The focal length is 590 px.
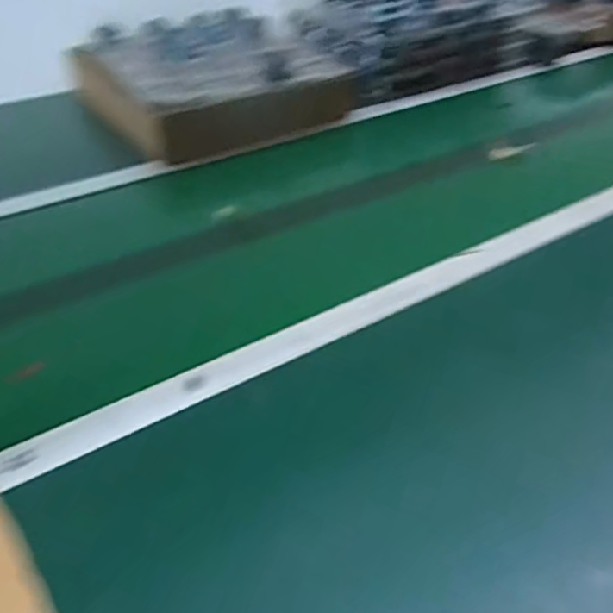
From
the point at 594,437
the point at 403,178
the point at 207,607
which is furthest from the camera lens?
the point at 403,178

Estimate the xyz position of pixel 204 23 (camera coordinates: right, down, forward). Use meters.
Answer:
(-0.196, -0.545, 1.122)

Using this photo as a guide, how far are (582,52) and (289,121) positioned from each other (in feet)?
2.59

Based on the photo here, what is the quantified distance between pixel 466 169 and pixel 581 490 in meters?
0.48

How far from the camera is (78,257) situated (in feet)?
2.90

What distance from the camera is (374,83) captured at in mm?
1095

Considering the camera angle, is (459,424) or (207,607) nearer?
(207,607)

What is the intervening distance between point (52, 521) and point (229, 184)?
649 millimetres

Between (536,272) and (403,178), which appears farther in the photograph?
(403,178)

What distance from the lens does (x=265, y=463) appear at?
0.54 metres

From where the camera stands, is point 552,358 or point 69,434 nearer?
point 69,434

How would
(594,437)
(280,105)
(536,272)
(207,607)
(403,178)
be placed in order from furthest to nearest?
1. (280,105)
2. (403,178)
3. (536,272)
4. (594,437)
5. (207,607)

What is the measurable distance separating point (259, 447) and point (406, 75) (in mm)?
871

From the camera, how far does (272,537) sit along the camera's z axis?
0.53m

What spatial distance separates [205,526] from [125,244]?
0.54 m

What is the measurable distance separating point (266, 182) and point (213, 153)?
0.12 m

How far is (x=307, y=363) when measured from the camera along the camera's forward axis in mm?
572

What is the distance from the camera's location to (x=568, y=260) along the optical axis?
2.024 ft

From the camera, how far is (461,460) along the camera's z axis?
1.883 ft

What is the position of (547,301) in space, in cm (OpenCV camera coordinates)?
(24.5, -0.5, 59.9)

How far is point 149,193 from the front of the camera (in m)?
0.90

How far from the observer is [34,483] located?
46.9cm

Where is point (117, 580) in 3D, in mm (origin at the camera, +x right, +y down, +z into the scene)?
(-147, 213, 458)
